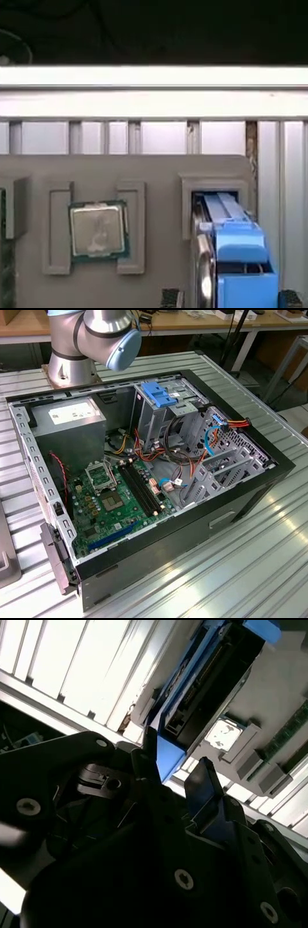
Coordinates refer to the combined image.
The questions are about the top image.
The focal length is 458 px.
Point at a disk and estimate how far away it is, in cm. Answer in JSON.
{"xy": [245, 280], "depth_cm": 15.3}
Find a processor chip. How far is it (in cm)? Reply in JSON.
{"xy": [98, 230], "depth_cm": 28.7}
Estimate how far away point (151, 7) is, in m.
1.136
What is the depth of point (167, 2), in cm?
113.7
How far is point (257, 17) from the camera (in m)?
1.149
